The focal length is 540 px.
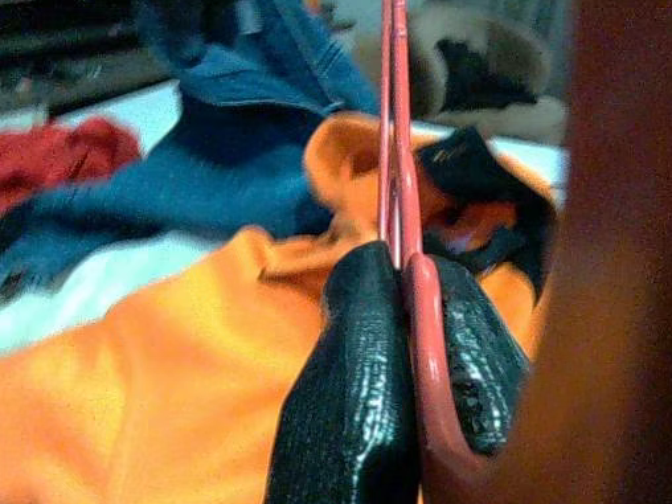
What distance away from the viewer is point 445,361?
0.209 ft

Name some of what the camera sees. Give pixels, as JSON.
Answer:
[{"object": "red wire", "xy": [394, 121]}]

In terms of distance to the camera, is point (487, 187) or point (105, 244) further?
point (105, 244)

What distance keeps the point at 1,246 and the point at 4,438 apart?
0.634ft

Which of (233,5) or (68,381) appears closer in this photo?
(68,381)

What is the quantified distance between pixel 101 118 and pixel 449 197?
1.375 ft

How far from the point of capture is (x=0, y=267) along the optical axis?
1.113ft

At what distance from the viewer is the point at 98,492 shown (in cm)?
19.7

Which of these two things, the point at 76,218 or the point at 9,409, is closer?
the point at 9,409

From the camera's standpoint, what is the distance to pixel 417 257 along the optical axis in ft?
0.268

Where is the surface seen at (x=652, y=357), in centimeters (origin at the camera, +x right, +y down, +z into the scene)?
(3.0, 1.0, 5.0)

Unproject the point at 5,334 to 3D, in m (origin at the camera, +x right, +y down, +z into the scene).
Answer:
(-0.190, 0.047, 0.316)

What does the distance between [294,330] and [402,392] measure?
0.585 feet

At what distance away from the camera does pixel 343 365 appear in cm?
6.4

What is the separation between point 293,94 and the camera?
1.341 ft

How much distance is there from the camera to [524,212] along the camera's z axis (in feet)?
0.861

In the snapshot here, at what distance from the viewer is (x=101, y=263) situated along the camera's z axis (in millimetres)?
354

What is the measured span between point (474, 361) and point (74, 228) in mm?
366
